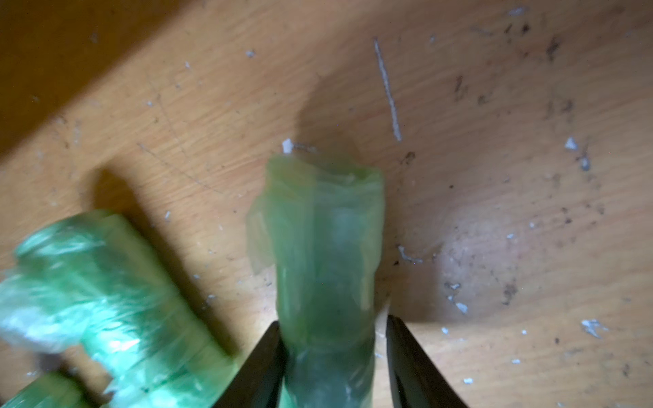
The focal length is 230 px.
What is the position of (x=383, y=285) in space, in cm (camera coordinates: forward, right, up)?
(9.9, 2.3, -3.3)

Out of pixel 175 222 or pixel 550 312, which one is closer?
pixel 550 312

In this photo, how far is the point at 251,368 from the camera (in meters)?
0.071

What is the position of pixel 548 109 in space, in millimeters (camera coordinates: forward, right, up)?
(74, 70, 28)

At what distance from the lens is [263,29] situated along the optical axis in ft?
0.272

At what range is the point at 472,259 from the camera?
0.090 metres

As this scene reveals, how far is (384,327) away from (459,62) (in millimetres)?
102

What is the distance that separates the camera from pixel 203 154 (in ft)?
0.326

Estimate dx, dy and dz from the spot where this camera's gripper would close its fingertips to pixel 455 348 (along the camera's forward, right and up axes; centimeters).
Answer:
(0.5, 5.4, -0.9)

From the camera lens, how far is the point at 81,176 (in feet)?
0.374

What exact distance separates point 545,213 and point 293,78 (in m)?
0.102

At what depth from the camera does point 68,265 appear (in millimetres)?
86

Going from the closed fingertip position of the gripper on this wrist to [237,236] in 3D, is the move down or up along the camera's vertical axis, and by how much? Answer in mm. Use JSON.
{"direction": "up", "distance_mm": 36}

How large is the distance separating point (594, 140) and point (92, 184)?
209 mm

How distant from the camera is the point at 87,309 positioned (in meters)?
0.087

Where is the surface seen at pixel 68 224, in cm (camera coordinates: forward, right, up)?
(8.8, -10.2, -0.8)

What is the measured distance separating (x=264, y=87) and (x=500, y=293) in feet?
0.392

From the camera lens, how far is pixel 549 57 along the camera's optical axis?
0.231 ft

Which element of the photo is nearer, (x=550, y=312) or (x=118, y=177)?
(x=550, y=312)

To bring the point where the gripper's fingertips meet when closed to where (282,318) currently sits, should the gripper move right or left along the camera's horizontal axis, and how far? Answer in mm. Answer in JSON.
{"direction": "left", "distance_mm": 17}

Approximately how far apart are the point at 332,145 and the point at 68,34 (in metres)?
0.122

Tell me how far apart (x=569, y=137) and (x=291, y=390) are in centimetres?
12.3

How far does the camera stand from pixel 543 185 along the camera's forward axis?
79 mm

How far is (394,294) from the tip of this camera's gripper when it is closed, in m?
0.030

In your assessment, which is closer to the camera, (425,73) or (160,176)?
(425,73)
